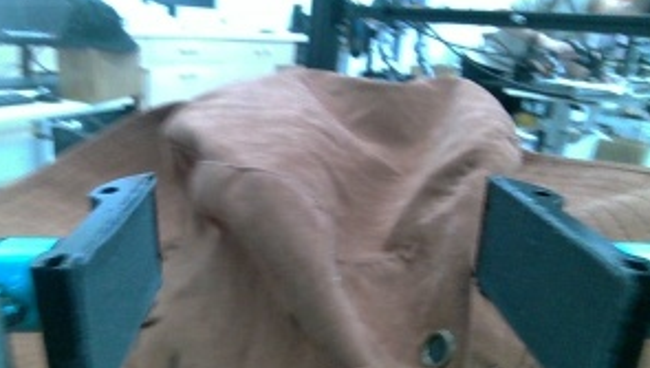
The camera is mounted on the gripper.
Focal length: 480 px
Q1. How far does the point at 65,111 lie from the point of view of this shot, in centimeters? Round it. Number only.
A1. 147

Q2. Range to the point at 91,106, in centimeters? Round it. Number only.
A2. 156

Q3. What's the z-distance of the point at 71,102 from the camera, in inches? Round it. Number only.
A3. 63

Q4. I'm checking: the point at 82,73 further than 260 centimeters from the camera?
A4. No

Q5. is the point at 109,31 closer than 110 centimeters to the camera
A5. No

